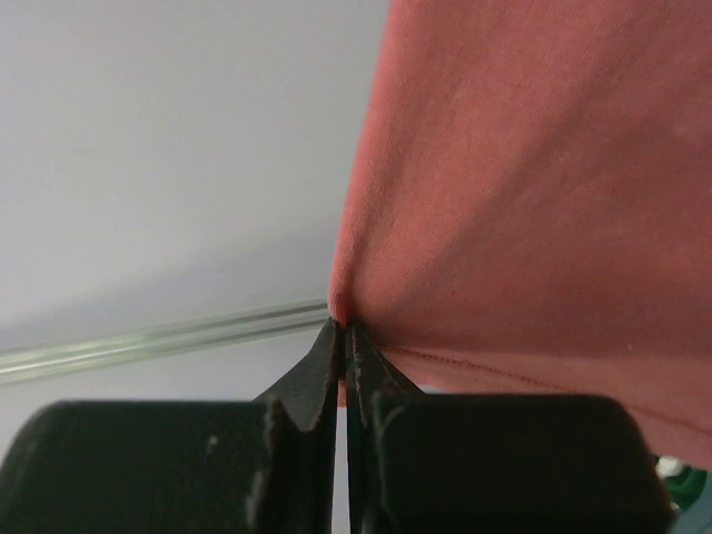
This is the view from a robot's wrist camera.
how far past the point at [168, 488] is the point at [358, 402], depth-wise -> Just about 4.7 centimeters.
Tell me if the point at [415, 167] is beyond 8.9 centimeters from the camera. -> yes
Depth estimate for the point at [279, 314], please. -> Its depth is about 58.2 centimeters.
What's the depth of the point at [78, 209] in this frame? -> Depth: 41.7 centimeters.
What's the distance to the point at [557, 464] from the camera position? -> I'd estimate 3.1 centimeters.
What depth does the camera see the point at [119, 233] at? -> That's 44.7 centimeters.
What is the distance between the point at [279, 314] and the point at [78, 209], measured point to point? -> Looks like 26.2 centimeters.
